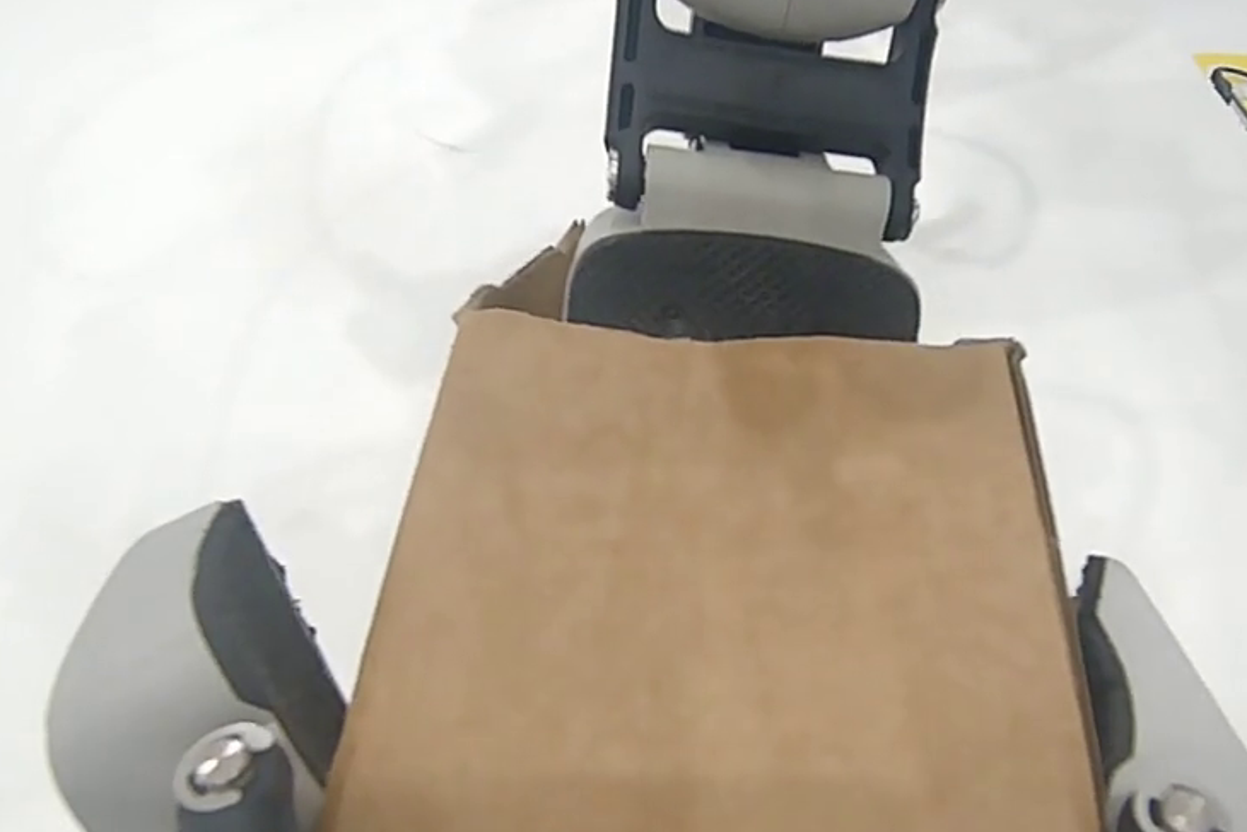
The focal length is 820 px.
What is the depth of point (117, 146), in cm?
26.8
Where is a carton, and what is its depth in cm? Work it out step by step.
Location: (725, 600)
Endpoints: (373, 626), (1078, 667)
Apparent span = √((1078 - 373)² + (667 - 626)²) = 706 px
True span ≈ 8.0 cm
Distance = focal length × true span / apparent span = 820 × 8.0 / 706 = 9.3 cm
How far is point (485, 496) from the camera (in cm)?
10.3
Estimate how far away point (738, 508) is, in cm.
10.1
